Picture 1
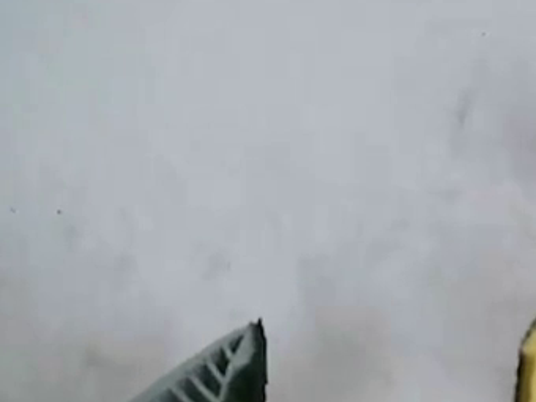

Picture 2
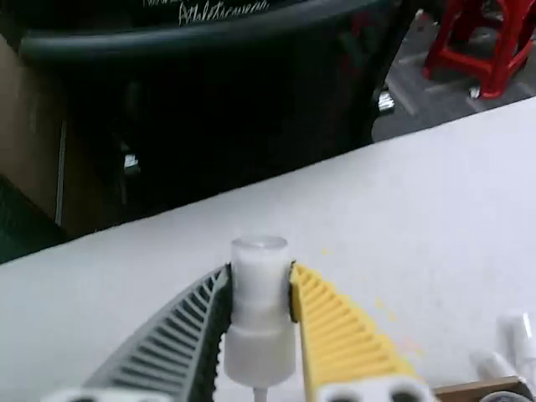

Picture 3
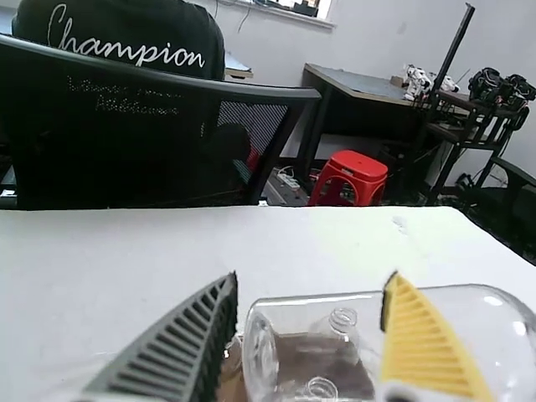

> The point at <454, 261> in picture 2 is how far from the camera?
Depth: 15.7 inches.
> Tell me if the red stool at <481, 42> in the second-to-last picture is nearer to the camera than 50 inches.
No
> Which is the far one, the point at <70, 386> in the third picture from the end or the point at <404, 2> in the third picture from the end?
I'd go with the point at <404, 2> in the third picture from the end.
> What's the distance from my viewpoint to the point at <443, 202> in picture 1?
Somewhere near 7.9 inches.
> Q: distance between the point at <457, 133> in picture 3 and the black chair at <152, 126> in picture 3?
My estimate is 63.7 inches.
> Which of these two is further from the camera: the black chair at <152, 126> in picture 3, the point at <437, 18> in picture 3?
The point at <437, 18> in picture 3 sits farther back.
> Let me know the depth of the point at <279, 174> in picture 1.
Close to 8.5 inches.
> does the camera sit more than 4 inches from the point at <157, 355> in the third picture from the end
Yes
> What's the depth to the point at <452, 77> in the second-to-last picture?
I'd say 68.0 inches.
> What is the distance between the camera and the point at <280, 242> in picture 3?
The point at <280, 242> in picture 3 sits about 20.9 inches away.
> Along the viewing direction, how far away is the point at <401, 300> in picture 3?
Its depth is about 4.1 inches.
